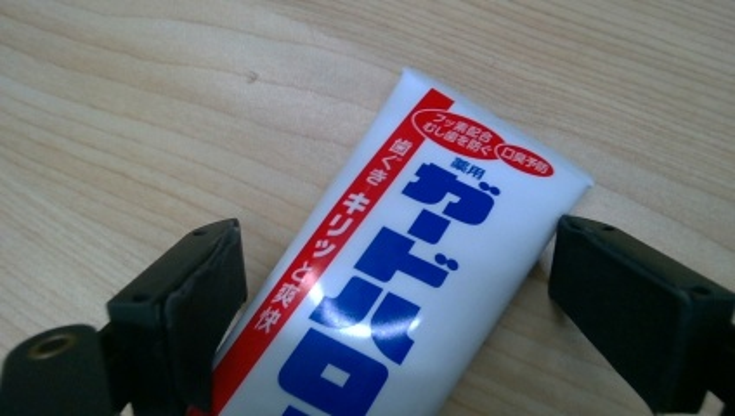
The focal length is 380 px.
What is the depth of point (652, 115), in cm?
11.4
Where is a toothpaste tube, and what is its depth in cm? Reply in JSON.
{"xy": [361, 331], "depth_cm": 7.5}
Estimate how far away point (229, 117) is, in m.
0.117
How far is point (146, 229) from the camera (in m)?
0.109
